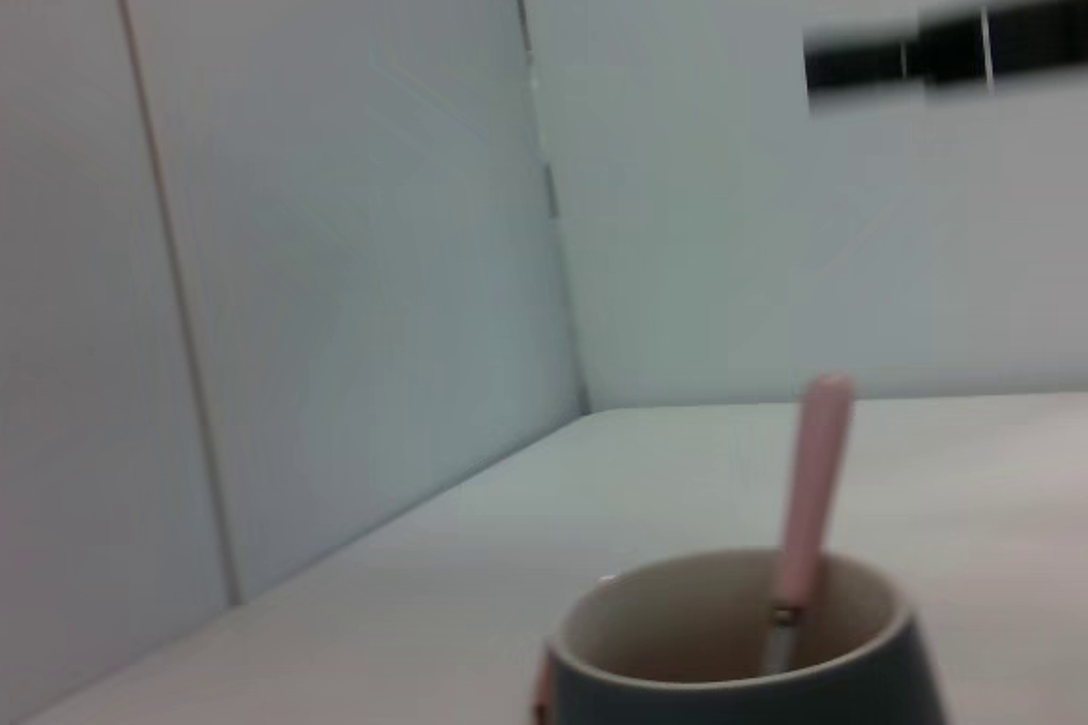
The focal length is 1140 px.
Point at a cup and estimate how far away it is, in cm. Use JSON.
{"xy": [661, 645], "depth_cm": 28.5}
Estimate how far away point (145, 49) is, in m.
0.586
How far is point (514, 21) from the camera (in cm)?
89.4
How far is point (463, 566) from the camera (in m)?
0.601
